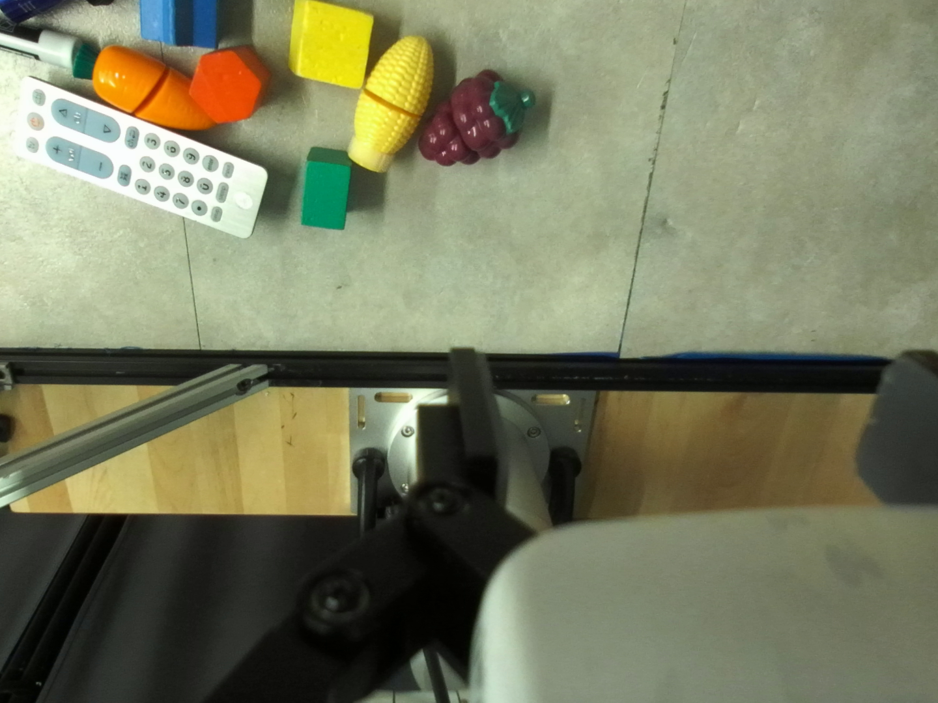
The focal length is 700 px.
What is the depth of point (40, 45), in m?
0.396
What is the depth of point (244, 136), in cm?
43.7
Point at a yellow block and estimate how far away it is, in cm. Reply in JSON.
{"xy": [331, 32], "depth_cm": 38.3}
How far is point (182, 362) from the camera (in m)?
0.505
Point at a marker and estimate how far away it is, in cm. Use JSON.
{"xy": [44, 45], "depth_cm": 39.6}
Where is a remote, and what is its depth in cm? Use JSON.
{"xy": [79, 137], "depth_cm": 41.7}
